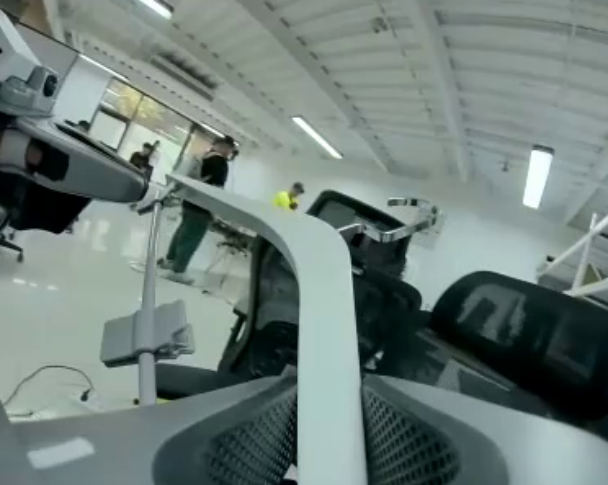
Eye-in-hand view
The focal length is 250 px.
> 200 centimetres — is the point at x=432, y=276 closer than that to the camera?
no
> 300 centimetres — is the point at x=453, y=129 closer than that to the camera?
yes
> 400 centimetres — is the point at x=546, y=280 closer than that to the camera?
yes
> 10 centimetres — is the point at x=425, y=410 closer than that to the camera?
yes
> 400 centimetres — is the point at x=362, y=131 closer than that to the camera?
yes
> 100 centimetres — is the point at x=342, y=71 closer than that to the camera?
no
